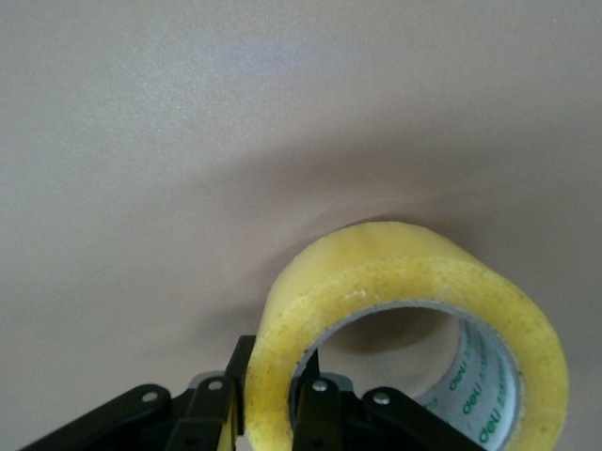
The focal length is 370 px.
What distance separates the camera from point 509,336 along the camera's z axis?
4.54 inches

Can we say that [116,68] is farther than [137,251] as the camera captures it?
No

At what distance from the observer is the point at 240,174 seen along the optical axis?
0.571ft

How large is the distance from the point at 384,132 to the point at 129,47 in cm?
12.1

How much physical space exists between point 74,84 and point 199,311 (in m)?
0.125

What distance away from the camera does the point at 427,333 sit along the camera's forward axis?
191 millimetres

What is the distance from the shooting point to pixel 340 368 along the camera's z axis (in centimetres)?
20.0

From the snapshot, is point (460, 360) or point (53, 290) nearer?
point (460, 360)

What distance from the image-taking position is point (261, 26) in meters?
0.157

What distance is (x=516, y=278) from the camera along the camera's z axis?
0.595 feet

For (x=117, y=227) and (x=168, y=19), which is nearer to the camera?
(x=168, y=19)

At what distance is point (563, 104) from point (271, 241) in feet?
0.481

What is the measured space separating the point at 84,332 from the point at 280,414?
0.453 feet

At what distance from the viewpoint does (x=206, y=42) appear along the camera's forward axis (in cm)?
15.9

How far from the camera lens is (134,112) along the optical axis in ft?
0.553

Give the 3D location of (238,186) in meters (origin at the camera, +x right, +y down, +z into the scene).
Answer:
(-0.031, -0.020, 0.176)

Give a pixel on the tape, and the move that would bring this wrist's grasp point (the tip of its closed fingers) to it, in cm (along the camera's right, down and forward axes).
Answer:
[414, 301], offset (4.5, -3.7, -5.1)

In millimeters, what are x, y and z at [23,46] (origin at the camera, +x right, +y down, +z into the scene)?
(-126, -81, 163)
